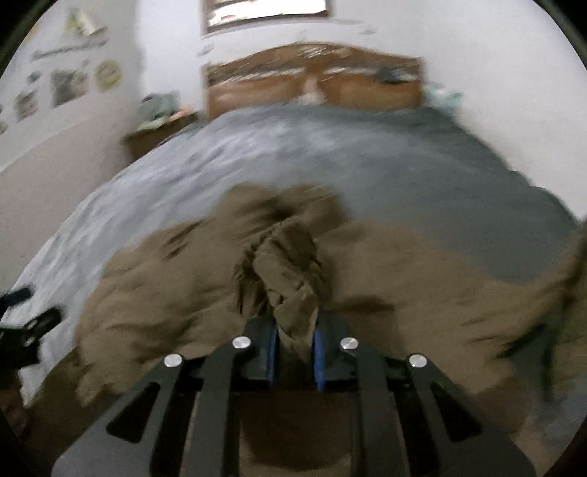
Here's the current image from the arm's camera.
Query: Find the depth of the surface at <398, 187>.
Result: 48.8 cm
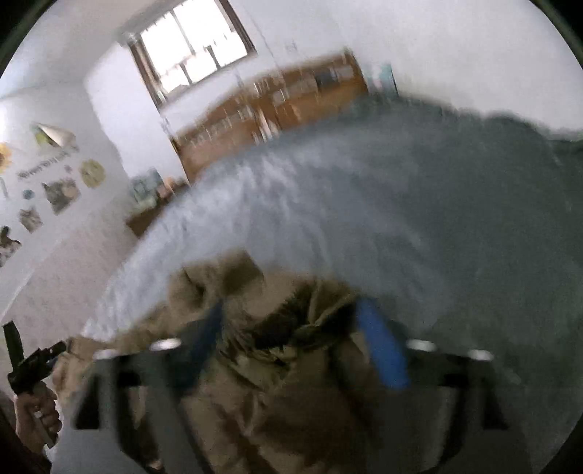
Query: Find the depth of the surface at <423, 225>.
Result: 31.2 cm
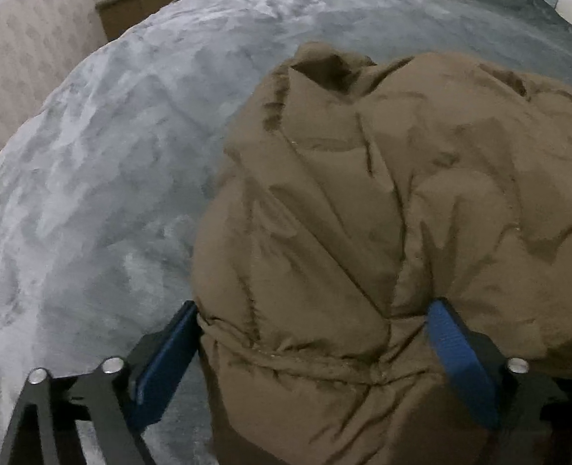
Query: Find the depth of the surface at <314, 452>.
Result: 8.5 cm
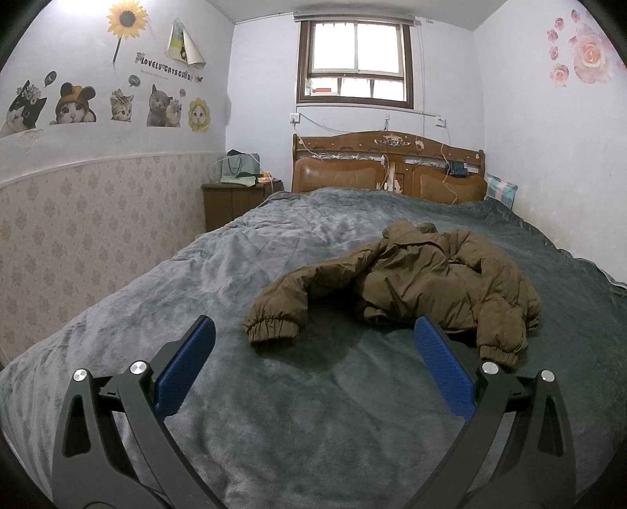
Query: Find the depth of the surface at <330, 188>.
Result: 175.3 cm
